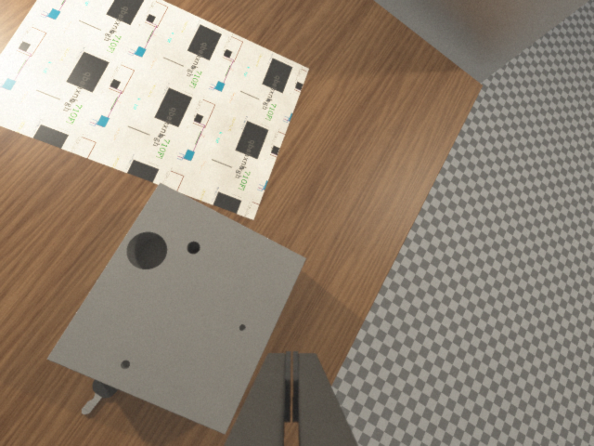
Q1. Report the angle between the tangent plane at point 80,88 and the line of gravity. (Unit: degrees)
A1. 90 deg

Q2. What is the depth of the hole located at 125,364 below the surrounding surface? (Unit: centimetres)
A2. 0.6cm

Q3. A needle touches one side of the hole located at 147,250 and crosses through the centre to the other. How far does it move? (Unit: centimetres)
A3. 3.2cm

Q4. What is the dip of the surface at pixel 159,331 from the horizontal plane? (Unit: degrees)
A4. 0 deg

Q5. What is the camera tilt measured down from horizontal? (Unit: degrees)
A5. 73 deg

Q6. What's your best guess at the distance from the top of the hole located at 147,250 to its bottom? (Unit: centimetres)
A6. 3.9cm

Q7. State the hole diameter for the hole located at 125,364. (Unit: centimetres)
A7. 0.7cm

